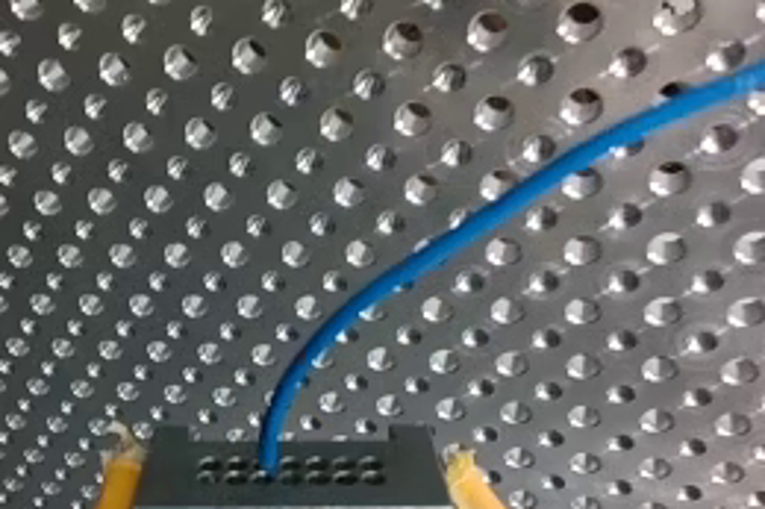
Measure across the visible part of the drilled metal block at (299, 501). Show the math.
Real size ≈ 4.3 cm
Edges: (136, 501), (448, 501)
Size in the image = 448 − 136 = 312 px
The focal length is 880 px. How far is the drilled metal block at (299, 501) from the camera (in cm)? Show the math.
Distance from the camera = focal length × real size ÷ size in the image = 880 × 4.3 ÷ 312 = 12.1 cm
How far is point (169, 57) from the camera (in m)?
0.235
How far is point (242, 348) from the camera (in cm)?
29.5
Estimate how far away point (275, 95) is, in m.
0.232
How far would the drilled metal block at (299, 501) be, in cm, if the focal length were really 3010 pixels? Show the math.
Distance from the camera = focal length × real size ÷ size in the image = 3010 × 4.3 ÷ 312 = 41.5 cm
